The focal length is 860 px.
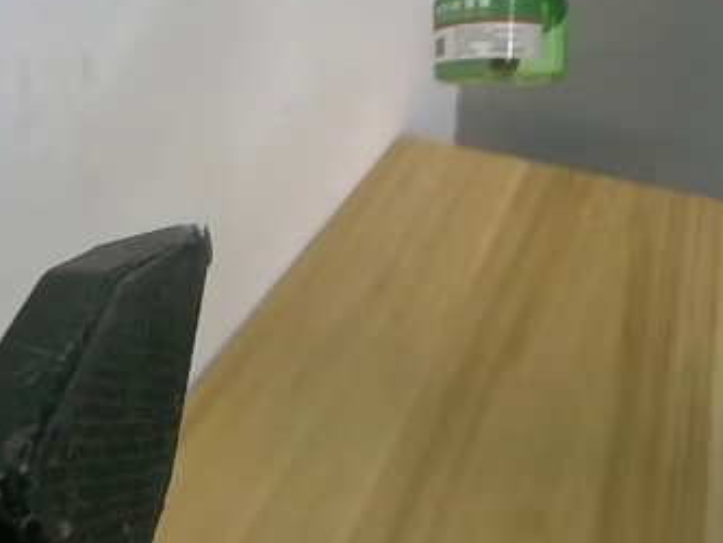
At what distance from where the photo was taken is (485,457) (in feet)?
1.346

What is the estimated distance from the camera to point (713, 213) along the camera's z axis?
0.580 metres

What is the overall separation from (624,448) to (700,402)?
0.054 metres

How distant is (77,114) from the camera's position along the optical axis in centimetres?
33.4

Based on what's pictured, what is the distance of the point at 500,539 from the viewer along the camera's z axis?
1.226 ft

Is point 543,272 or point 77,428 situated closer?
point 77,428

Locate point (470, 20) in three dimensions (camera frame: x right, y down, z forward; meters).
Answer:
(0.030, -0.069, 0.229)

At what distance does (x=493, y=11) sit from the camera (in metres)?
0.226

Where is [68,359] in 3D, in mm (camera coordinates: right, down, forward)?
(-24, 7, 72)

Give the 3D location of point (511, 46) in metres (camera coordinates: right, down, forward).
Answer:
(0.041, -0.061, 0.226)

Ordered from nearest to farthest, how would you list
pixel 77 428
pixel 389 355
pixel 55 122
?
pixel 77 428 → pixel 55 122 → pixel 389 355

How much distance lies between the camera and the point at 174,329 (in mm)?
94

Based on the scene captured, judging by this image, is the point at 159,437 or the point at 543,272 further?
the point at 543,272

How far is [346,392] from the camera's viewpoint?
449 millimetres

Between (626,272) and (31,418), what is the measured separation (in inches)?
19.77

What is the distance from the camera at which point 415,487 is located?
397 mm

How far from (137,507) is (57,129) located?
10.73 inches

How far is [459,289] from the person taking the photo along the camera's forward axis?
522mm

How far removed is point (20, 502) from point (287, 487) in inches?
13.58

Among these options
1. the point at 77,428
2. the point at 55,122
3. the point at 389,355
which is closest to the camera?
the point at 77,428

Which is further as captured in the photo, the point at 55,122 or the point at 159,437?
the point at 55,122

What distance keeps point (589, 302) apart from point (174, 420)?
0.441 metres

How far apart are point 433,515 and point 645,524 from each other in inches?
3.70
